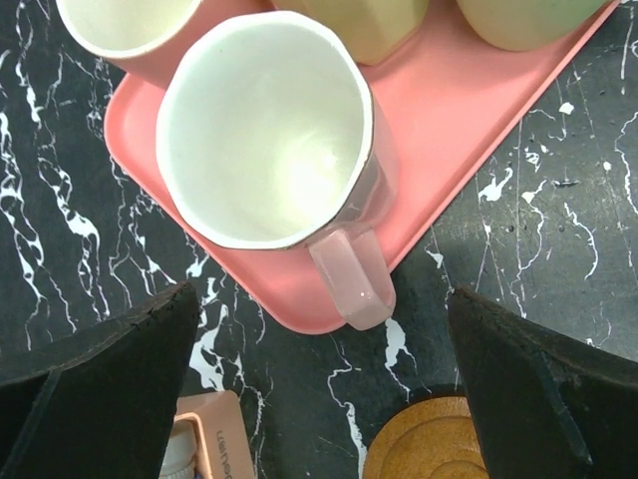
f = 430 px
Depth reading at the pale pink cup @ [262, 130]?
18.8 cm
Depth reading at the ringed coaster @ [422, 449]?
23.0 cm
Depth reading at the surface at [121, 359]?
9.7 cm
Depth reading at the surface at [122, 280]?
30.6 cm
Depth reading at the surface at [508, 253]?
22.7 cm
